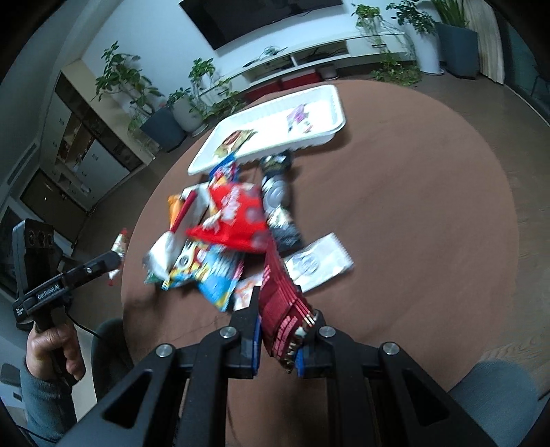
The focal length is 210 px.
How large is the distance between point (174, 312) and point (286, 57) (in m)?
2.17

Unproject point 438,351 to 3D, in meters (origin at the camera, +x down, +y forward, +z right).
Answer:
(0.083, 0.102, 0.118)

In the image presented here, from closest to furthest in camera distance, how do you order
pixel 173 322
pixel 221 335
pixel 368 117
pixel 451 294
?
pixel 221 335, pixel 451 294, pixel 173 322, pixel 368 117

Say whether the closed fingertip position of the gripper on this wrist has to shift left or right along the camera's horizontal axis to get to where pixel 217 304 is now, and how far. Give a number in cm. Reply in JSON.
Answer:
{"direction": "left", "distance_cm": 5.7}

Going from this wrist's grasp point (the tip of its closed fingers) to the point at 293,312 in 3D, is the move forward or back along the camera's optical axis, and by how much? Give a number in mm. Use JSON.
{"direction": "back", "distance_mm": 55}

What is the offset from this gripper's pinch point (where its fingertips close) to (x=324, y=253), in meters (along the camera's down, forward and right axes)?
(-0.023, 0.049, 0.041)

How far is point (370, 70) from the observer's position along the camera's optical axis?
4.445 feet

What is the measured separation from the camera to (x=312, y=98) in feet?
1.16

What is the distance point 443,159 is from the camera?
180mm

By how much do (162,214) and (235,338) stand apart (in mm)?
378

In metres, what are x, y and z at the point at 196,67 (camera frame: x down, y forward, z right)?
(-1.721, 1.493, -0.808)

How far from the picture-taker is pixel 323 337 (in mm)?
71

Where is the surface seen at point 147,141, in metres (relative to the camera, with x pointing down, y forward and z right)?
(-1.364, 2.353, -1.813)

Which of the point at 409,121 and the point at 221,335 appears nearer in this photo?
the point at 221,335

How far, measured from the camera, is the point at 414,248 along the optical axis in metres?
0.15

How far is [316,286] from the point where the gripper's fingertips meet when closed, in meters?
0.06

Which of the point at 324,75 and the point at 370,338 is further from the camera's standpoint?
the point at 324,75

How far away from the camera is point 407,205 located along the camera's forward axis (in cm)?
17.6

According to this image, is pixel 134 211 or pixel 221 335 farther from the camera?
pixel 134 211

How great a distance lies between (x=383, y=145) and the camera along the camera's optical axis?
0.23 metres

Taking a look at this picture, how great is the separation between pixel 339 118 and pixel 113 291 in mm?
2114

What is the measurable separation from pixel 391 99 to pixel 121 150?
11.412ft

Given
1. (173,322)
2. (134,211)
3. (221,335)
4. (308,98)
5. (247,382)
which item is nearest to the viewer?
(221,335)

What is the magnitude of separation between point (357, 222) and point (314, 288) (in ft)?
0.25

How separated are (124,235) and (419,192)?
0.33 metres

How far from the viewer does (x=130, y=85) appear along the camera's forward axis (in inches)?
60.94

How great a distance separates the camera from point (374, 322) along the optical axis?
13.9 centimetres
